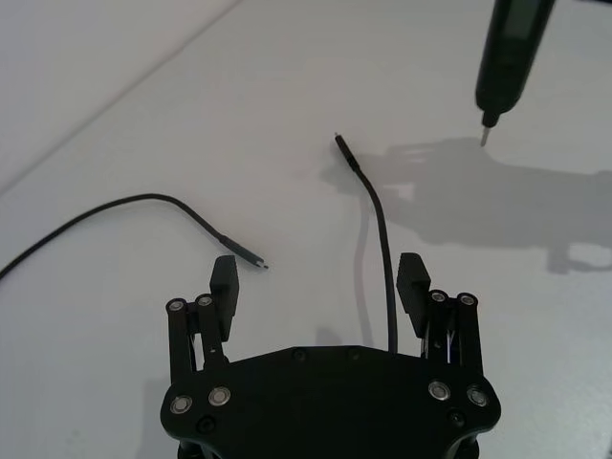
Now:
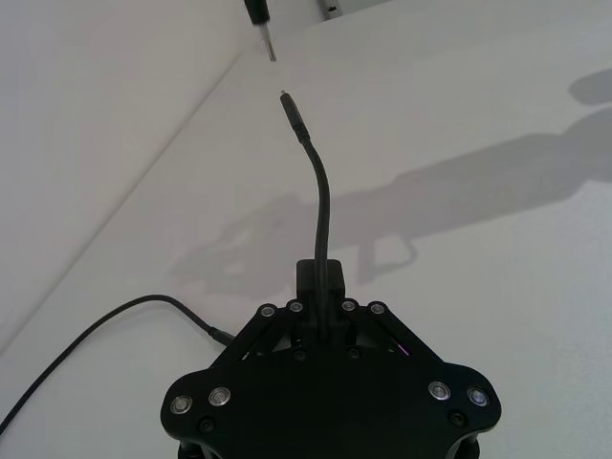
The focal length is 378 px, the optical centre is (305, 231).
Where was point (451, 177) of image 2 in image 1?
[498, 186]
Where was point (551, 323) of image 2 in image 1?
[543, 370]
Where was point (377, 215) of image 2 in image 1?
[412, 201]
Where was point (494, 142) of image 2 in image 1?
[553, 164]
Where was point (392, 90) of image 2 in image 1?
[466, 60]
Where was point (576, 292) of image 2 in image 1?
[576, 348]
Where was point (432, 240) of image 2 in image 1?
[459, 248]
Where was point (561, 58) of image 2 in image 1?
out of view
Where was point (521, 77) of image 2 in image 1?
[606, 97]
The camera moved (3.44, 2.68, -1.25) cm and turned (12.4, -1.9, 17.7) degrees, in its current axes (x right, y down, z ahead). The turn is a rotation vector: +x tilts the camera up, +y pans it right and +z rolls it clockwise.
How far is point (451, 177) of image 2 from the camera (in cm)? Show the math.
Same point in image 1: (498, 186)
Lens distortion: small
Without the rotation = (498, 186) rotated by (-12.4, 1.9, -17.7) degrees = (500, 208)
Shift in x = 500 − 451 = 49 px
Pixels from centre = 500 − 305 = 195 px
Depth = (focal length × move right − pixels from centre × move ahead) / shift = (378 × 3.44 − 195 × (-1.25)) / 49 = (1300.32 − (-243.75)) / 49 = 1544.07 / 49 = 31.5 cm
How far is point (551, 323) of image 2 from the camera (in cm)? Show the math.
Same point in image 1: (543, 370)
Lens distortion: small
Without the rotation = (543, 370) rotated by (-12.4, 1.9, -17.7) degrees = (631, 381)
Shift in x = 631 − 551 = 80 px
Pixels from centre = 631 − 305 = 326 px
Depth = (focal length × move right − pixels from centre × move ahead) / shift = (378 × 3.44 − 326 × (-1.25)) / 80 = (1300.32 − (-407.5)) / 80 = 1707.82 / 80 = 21.3 cm
